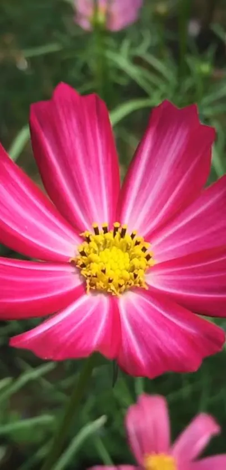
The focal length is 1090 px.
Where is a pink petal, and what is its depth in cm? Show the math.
Pixel: (76, 156)
Edge pixels: (59, 84), (90, 228)
Apparent size = √((90 - 59)² + (228 - 84)²) = 147 px
Real size ≈ 3.1 cm
Distance = focal length · real size / apparent size = 1090 · 3.1 / 147 = 23.0 cm
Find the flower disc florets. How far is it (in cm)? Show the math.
Pixel: (113, 259)
Edge pixels: (78, 252), (152, 265)
Apparent size = √((152 - 78)² + (265 - 252)²) = 75 px
Real size ≈ 1.6 cm
Distance = focal length · real size / apparent size = 1090 · 1.6 / 75 = 23.3 cm
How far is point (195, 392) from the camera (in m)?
0.31
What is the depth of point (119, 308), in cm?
21.8
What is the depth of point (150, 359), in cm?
19.7
